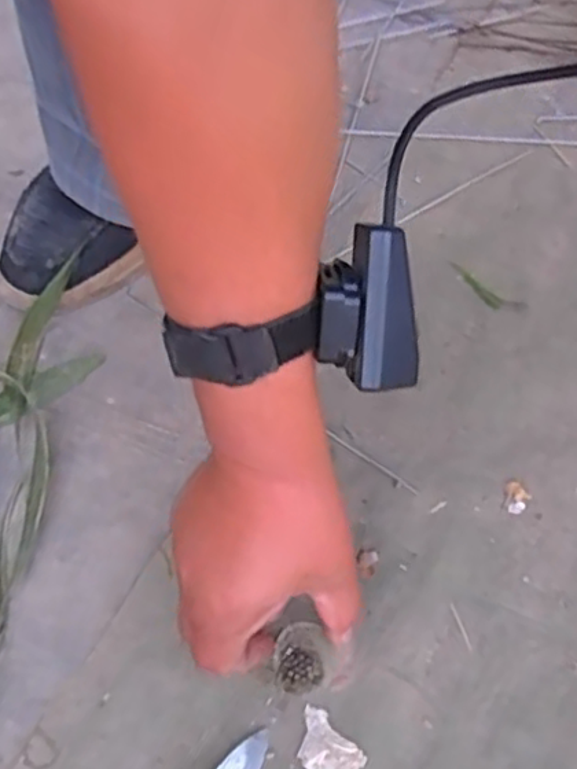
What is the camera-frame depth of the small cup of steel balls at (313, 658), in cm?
43.9
